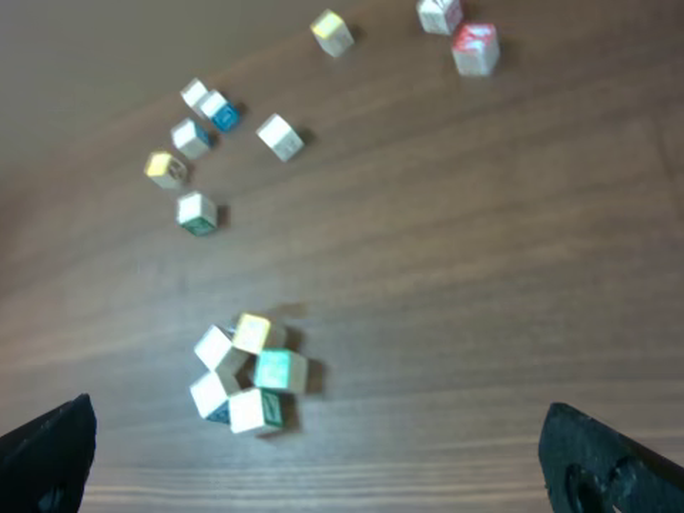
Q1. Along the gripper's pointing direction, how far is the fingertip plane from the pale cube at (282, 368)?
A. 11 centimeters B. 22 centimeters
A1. B

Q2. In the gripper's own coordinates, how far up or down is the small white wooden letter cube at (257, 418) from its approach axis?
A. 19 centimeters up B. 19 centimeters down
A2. B

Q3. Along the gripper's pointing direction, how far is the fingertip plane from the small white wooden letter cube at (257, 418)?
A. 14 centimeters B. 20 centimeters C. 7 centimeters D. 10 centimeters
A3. B

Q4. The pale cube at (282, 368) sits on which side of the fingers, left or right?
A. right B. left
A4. B

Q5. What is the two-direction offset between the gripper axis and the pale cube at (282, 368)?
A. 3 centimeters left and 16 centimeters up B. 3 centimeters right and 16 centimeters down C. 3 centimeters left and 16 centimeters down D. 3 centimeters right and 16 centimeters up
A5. C

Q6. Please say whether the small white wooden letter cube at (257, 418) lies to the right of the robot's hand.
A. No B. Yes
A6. A

